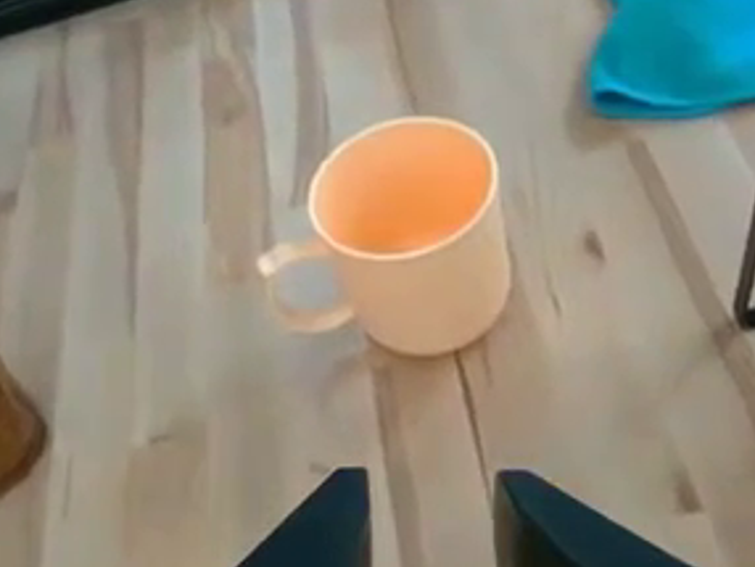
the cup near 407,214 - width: 10.8 centimeters.
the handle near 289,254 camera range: 39.2 centimeters.
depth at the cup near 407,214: 43.4 centimeters.
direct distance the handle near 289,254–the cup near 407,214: 7.4 centimeters.
